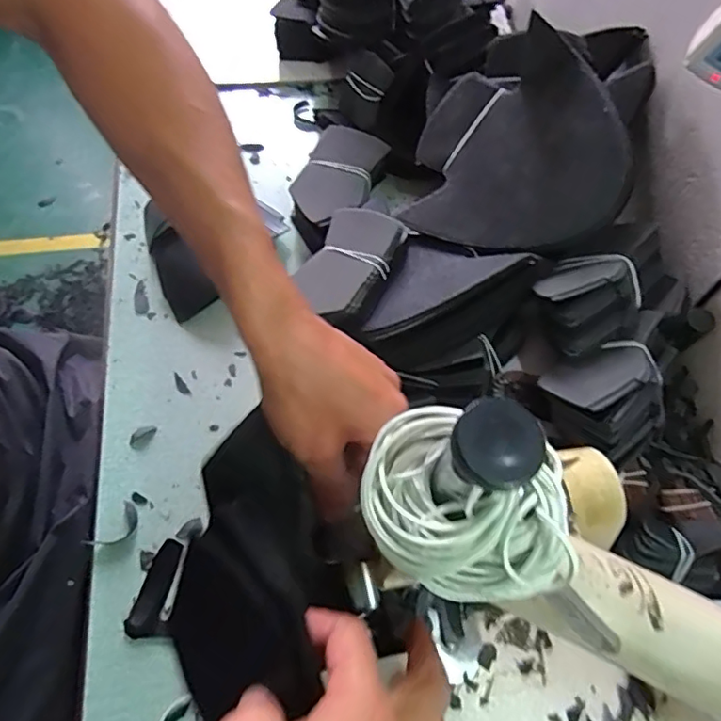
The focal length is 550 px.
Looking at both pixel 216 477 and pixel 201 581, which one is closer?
pixel 201 581

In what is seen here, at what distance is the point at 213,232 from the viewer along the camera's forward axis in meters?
0.28

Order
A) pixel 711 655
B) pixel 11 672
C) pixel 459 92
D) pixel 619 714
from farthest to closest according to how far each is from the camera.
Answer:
1. pixel 459 92
2. pixel 11 672
3. pixel 619 714
4. pixel 711 655

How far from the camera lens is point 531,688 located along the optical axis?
0.997 ft

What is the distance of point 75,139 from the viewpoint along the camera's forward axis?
5.117ft

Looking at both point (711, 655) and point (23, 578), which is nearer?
point (711, 655)

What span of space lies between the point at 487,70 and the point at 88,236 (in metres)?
1.22

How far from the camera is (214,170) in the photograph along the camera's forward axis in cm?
28.8

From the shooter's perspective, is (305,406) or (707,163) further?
(707,163)

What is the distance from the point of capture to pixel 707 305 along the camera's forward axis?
479 millimetres

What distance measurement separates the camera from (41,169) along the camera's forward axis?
150.9cm

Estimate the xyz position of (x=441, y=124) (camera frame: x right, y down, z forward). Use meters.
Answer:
(0.080, -0.232, 0.538)

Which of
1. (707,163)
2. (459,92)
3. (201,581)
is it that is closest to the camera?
(201,581)

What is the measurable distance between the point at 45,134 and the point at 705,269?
67.00 inches

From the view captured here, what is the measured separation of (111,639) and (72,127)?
1.58 metres

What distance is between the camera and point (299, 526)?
0.33 metres

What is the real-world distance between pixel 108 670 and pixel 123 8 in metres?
0.44

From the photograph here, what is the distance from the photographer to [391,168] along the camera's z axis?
0.64 meters

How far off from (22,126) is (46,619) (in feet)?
5.17

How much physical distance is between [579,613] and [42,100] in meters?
1.89

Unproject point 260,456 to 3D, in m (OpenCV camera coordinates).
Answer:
(-0.060, 0.058, 0.329)

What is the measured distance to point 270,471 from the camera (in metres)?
0.33

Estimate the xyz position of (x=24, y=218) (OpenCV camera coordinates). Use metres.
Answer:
(-0.886, -0.373, 1.440)
